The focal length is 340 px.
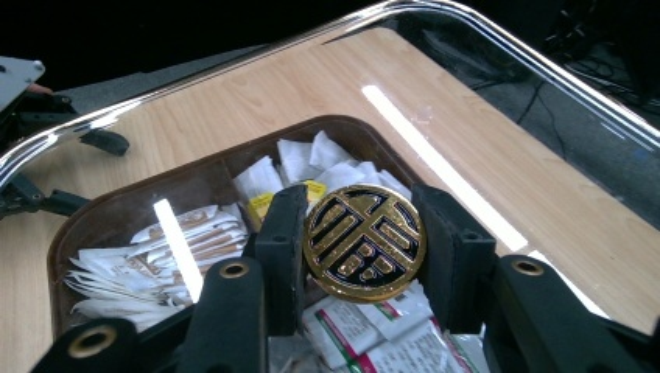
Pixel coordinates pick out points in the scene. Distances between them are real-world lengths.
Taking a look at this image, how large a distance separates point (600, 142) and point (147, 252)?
1599 millimetres

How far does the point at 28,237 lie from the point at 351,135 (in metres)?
0.297

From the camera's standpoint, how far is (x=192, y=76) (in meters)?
0.438

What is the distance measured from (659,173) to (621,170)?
0.415ft

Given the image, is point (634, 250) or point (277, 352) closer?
point (277, 352)

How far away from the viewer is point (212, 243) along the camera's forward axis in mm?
249

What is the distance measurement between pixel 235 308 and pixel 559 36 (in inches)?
75.91

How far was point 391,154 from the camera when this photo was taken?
0.916ft

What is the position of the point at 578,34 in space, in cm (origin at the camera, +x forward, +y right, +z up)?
(154.1, 114.2, 69.6)

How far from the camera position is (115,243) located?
0.856 feet

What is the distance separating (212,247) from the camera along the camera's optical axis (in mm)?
246

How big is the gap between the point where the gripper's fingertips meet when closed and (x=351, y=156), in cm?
21.0

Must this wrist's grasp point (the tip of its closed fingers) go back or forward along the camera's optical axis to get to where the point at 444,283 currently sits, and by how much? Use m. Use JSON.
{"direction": "back", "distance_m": 0.035}

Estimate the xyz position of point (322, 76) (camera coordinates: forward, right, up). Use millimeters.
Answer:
(443, -8, 143)

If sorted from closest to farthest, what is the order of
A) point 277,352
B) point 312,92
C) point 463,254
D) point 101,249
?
point 463,254 → point 277,352 → point 101,249 → point 312,92

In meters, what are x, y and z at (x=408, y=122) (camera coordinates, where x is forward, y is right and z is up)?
(0.394, 0.092, 0.075)

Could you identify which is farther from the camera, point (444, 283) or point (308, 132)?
point (308, 132)

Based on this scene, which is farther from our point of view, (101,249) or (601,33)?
(601,33)

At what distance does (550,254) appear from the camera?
29.5 cm

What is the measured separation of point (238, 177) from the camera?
0.292 metres

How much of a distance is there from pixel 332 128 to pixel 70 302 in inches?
9.00

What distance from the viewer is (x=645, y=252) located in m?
0.298

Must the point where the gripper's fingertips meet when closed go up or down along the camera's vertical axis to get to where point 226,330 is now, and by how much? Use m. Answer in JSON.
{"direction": "down", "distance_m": 0.016}

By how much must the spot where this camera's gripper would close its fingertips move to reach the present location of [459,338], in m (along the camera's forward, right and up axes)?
(0.088, 0.069, -0.084)

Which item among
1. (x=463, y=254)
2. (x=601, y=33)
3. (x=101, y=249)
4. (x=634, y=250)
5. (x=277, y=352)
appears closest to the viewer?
(x=463, y=254)

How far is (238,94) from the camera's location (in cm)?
41.9

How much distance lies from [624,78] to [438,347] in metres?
1.933
